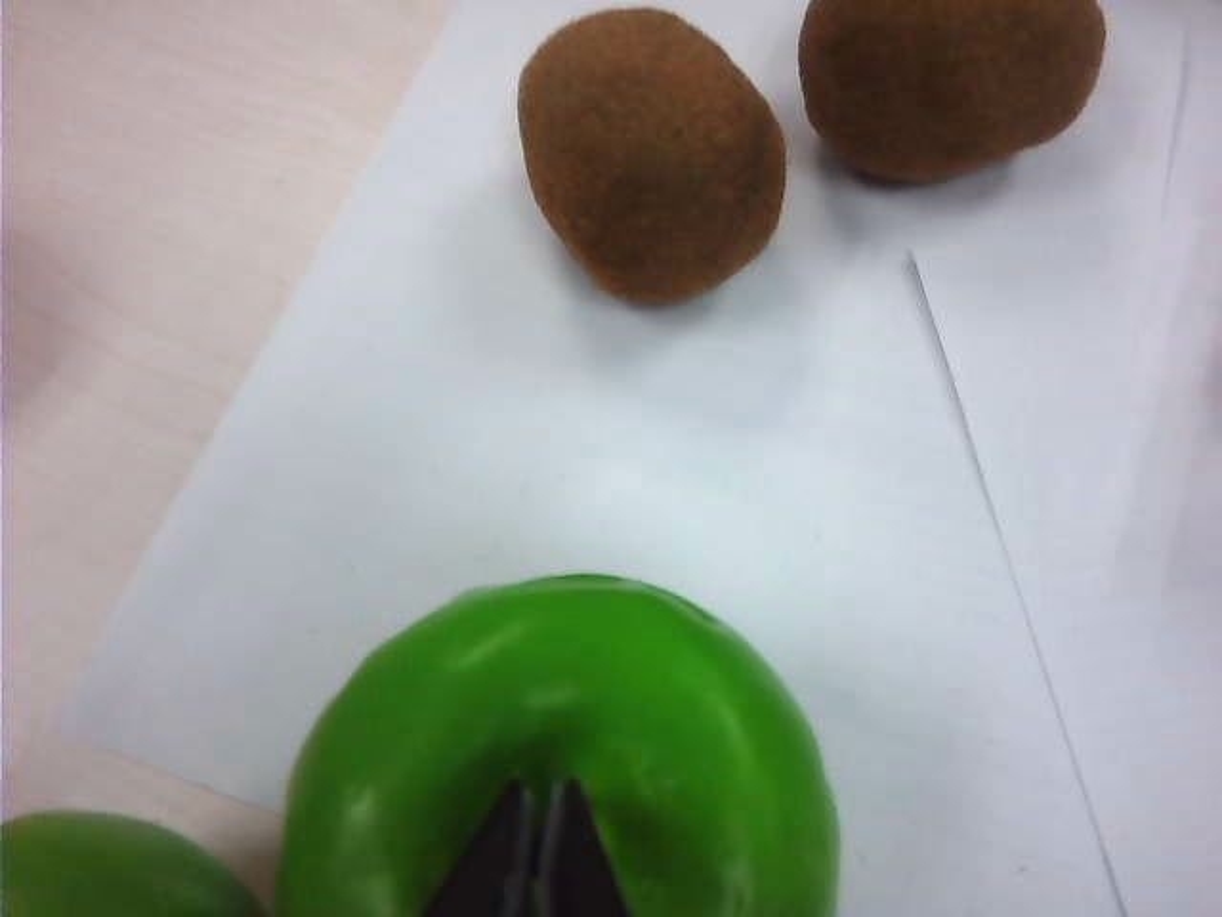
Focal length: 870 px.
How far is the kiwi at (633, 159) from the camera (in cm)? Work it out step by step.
Physical size ~ 5.5 cm
Endpoints: (548, 221), (747, 79)
Size in pixels = sqrt((747 - 548)**2 + (221 - 79)**2) = 244 px
Distance = focal length * physical size / size in pixels = 870 * 5.5 / 244 = 19.6 cm
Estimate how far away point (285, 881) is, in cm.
10.9
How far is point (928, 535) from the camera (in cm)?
19.4
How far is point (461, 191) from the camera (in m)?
0.241
